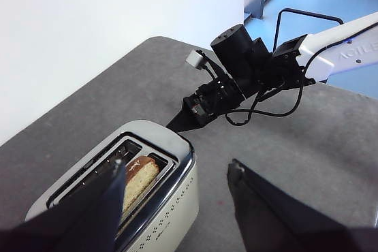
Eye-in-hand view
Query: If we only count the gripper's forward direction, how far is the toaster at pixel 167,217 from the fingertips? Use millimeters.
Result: 247 millimeters
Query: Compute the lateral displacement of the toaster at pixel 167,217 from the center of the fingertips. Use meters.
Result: Left 0.016 meters
